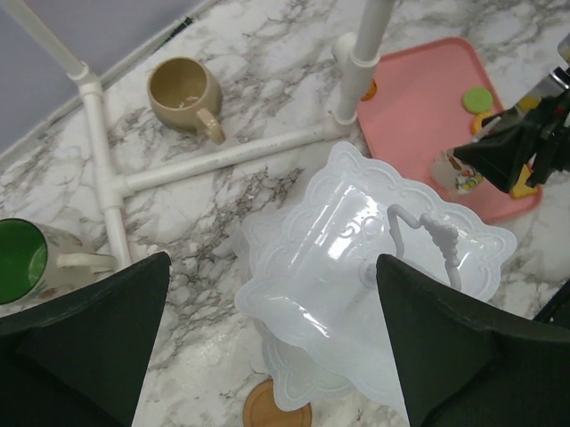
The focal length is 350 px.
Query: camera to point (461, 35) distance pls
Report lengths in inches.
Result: 22.9 inches, roughly.
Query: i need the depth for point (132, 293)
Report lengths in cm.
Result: Around 11.4 centimetres.
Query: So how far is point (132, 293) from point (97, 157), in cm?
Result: Around 48.2 centimetres.
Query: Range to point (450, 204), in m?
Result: Close to 0.252 metres.
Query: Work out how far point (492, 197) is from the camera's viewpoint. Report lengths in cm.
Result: I'd estimate 51.4 centimetres.
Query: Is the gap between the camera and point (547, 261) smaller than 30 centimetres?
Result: No
